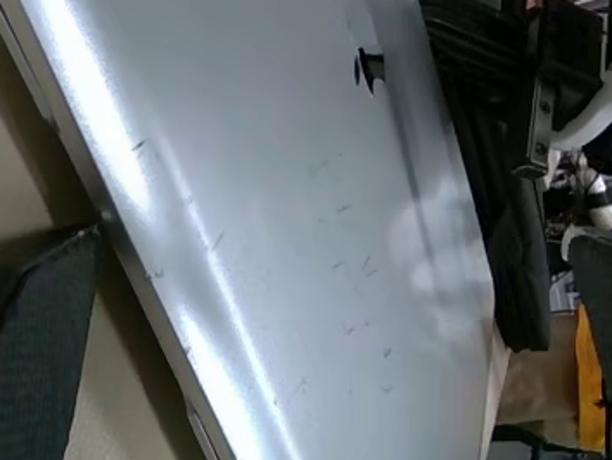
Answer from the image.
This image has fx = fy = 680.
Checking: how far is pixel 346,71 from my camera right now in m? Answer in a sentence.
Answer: It's 0.180 m away.
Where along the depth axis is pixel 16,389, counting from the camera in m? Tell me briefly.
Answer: Somewhere near 0.068 m.
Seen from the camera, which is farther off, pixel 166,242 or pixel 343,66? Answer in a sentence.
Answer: Pixel 343,66 lies farther out.
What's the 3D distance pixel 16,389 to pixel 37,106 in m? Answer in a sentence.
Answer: It comes to 0.040 m.
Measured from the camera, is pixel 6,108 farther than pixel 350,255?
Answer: No
